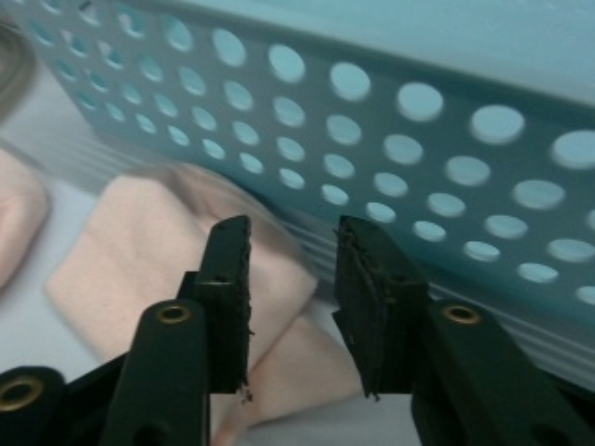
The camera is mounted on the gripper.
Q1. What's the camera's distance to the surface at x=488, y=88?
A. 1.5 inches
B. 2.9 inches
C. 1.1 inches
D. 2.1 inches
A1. B. 2.9 inches

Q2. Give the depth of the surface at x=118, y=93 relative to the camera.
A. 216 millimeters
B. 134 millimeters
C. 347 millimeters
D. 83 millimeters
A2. B. 134 millimeters

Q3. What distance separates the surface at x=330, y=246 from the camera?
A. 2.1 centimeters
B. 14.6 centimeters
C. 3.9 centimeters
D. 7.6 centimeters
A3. B. 14.6 centimeters

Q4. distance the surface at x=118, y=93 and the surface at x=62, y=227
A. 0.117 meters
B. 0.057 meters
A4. B. 0.057 meters

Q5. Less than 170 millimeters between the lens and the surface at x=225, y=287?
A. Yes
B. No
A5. A. Yes

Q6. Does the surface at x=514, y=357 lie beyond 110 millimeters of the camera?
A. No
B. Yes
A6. A. No

